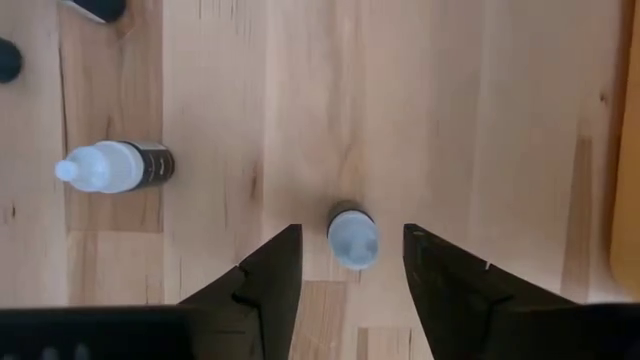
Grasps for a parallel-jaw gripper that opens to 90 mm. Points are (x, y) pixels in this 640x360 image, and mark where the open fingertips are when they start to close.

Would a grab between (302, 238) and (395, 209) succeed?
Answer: Yes

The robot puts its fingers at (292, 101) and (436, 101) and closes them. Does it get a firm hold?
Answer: No

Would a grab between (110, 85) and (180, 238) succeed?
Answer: Yes

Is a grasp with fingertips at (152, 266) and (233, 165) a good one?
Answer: No

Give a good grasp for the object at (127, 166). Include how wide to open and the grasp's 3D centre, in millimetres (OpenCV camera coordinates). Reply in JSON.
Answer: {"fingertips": [[66, 185], [209, 146]], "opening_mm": 57, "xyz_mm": [-71, -6, 122]}

